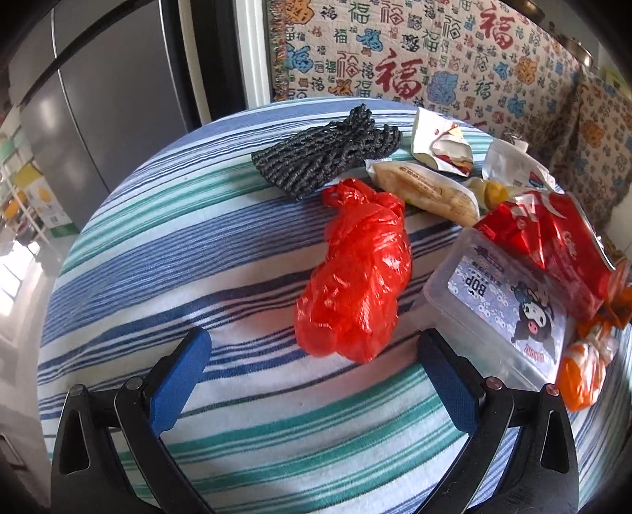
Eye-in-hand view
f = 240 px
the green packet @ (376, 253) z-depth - Green packet not found
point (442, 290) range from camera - 95 mm
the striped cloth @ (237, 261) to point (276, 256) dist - 23 mm
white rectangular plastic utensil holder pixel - White rectangular plastic utensil holder not found
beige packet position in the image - (427, 190)
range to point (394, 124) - 261 mm
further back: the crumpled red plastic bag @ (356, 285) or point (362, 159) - Point (362, 159)
